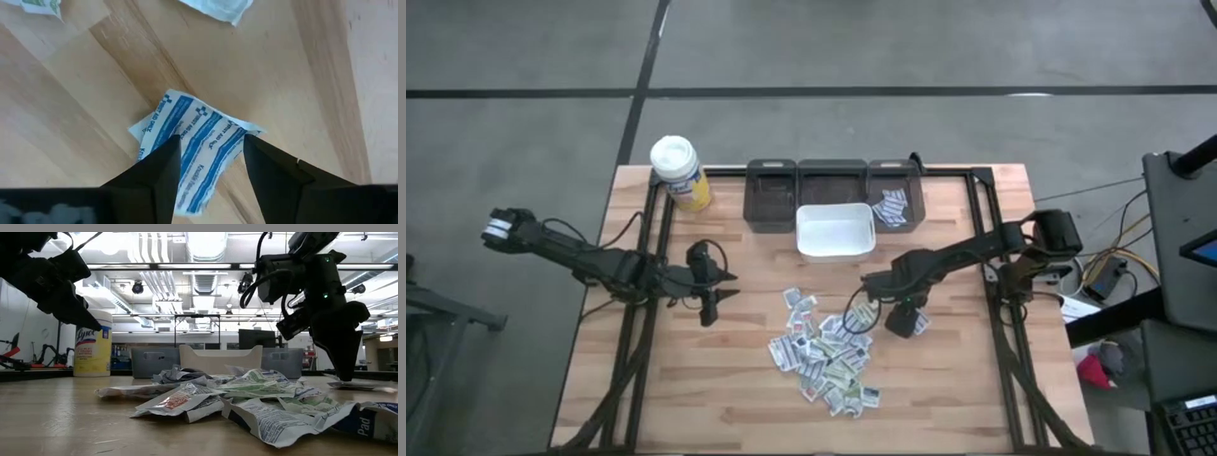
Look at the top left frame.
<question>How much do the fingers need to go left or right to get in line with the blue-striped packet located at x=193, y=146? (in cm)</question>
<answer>1.2 cm to the left</answer>
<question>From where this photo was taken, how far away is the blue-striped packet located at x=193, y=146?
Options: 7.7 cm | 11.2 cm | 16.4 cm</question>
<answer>11.2 cm</answer>
